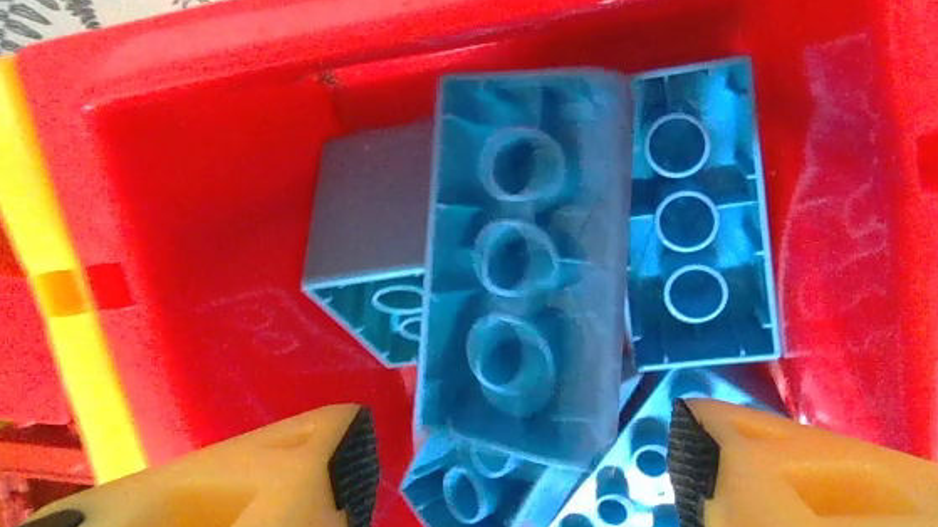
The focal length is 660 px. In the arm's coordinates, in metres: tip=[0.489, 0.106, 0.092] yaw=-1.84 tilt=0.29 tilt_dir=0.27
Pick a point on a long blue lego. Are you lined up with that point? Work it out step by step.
Long blue lego: pixel (519, 266)
Spot straight below the gripper: (536, 379)
Gap right in the picture ≈ -0.003 m
Gap up in the picture ≈ 0.018 m
Picture right, in the arm's axes = (cos(yaw), sin(yaw)) = (cos(-1.84), sin(-1.84)) = (-0.266, -0.964)
Picture up, in the arm's axes = (-sin(yaw), cos(yaw)) = (0.964, -0.266)
Move = gap right × picture right + gap up × picture up = -0.003 × (-0.266, -0.964) + 0.018 × (0.964, -0.266) = (0.018, -0.002) m
Target = tip + move = (0.489, 0.106) + (0.018, -0.002) = (0.507, 0.104) m
Length of the move = √(0.018² + (-0.002)²) = 0.018 m
Lined up (within 0.02 m)? 0.018 < 0.02, so yes
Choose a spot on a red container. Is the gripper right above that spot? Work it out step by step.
Red container: pixel (192, 200)
Spot straight below the gripper: (536, 379)
Gap right in the picture ≈ -0.055 m
Gap up in the picture ≈ 0.030 m
Picture right, in the arm's axes = (cos(yaw), sin(yaw)) = (cos(-1.84), sin(-1.84)) = (-0.266, -0.964)
Picture up, in the arm's axes = (-sin(yaw), cos(yaw)) = (0.964, -0.266)
Move = gap right × picture right + gap up × picture up = -0.055 × (-0.266, -0.964) + 0.030 × (0.964, -0.266) = (0.044, 0.045) m
Target = tip + move = (0.489, 0.106) + (0.044, 0.045) = (0.533, 0.151) m
Length of the move = √(0.044² + 0.045²) = 0.063 m
Lined up (within 0.02 m)? 0.063 ≥ 0.02, so no
